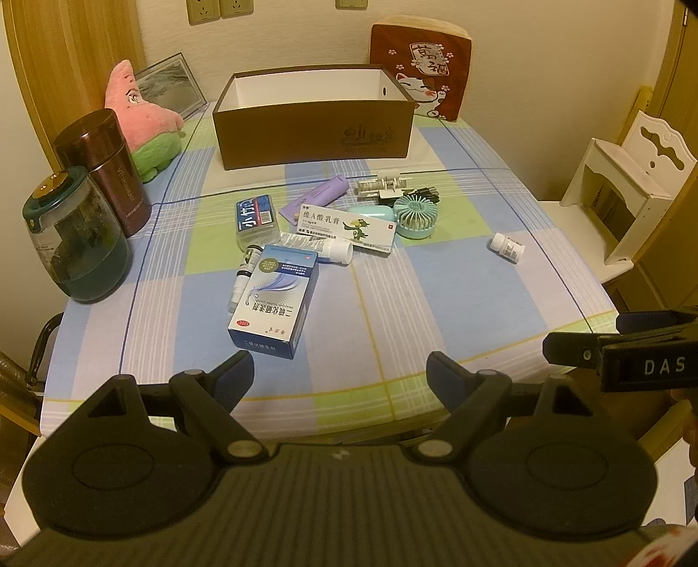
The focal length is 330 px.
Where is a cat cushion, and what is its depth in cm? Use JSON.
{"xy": [425, 54], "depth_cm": 58.7}
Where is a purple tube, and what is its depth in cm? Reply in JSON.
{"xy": [335, 188], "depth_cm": 48.4}
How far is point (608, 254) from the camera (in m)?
0.90
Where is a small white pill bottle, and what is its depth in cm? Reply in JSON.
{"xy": [502, 244], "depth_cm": 41.1}
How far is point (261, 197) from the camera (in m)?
0.45
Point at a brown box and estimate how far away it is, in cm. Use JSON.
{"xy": [289, 115], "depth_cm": 48.2}
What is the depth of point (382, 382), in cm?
31.0
